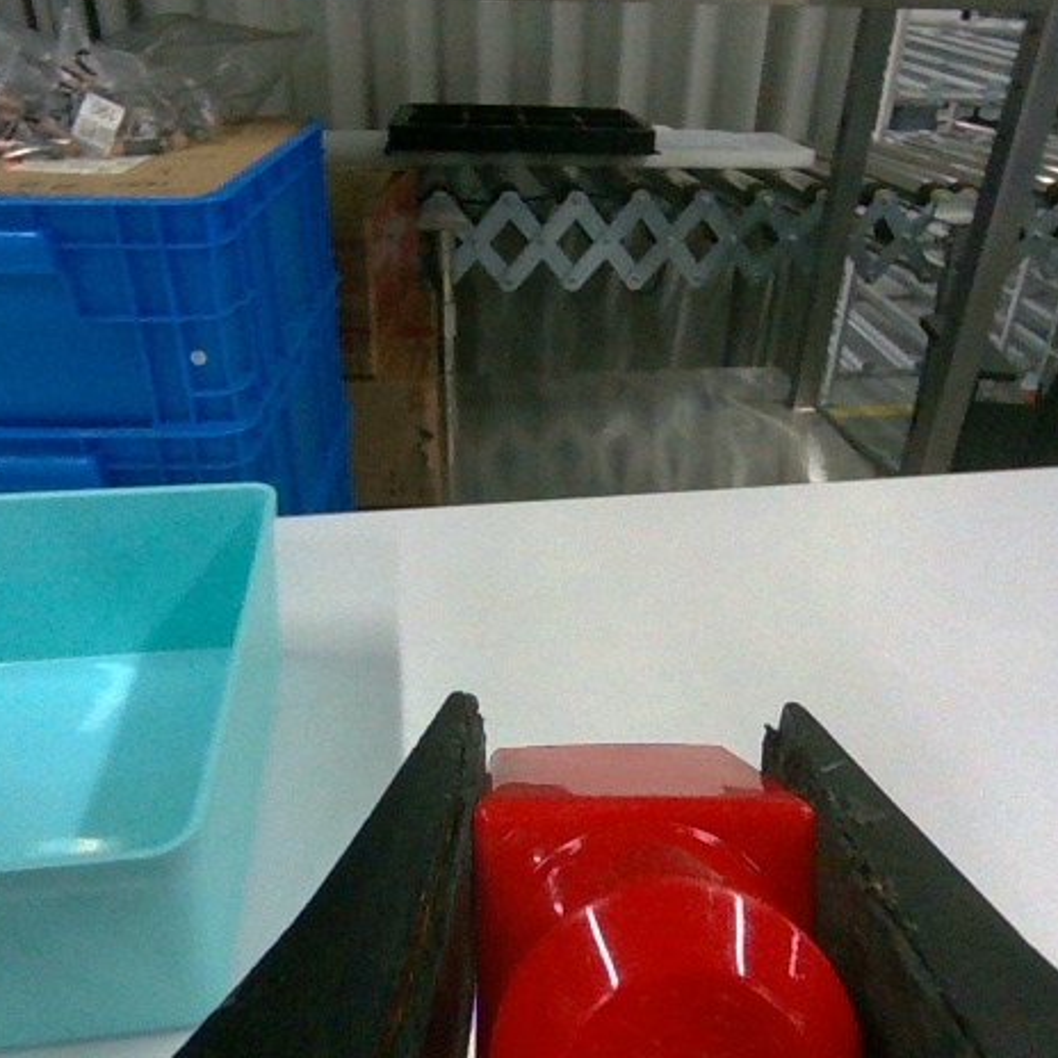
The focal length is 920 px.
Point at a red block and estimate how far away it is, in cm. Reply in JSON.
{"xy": [641, 869], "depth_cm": 7.6}
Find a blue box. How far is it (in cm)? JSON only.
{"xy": [33, 680], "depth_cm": 48.6}
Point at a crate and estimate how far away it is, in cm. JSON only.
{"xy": [115, 306], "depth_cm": 61.2}
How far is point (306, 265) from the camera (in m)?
0.840
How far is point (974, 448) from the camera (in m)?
1.186
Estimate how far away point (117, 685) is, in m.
0.484
